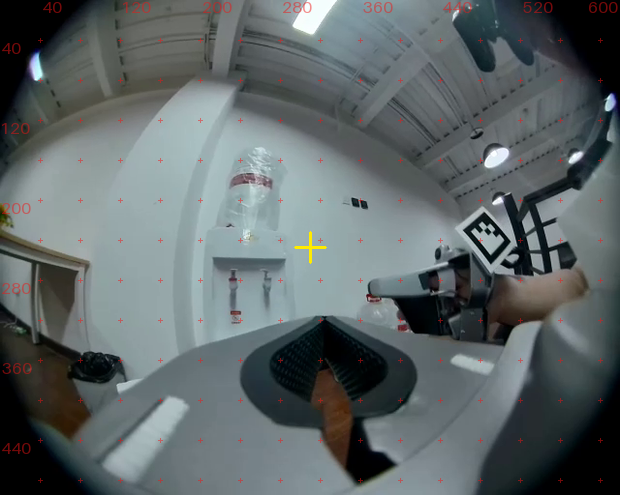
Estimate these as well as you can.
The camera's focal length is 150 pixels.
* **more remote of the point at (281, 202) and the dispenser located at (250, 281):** point at (281, 202)
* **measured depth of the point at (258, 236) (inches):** 19.7
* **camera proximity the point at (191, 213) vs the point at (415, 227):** point at (191, 213)
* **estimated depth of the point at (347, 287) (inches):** 45.8
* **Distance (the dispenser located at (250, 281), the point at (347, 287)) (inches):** 34.4
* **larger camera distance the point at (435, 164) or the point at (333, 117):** point at (435, 164)
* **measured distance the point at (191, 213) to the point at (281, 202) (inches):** 24.6
